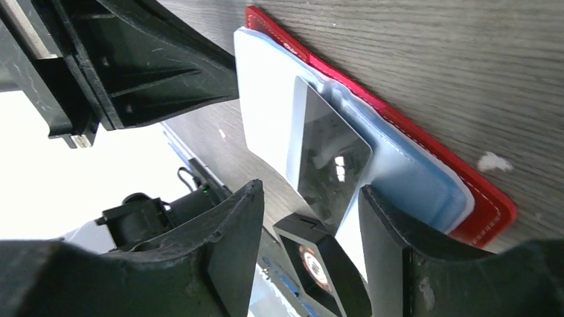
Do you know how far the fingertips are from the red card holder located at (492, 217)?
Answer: 7.5 centimeters
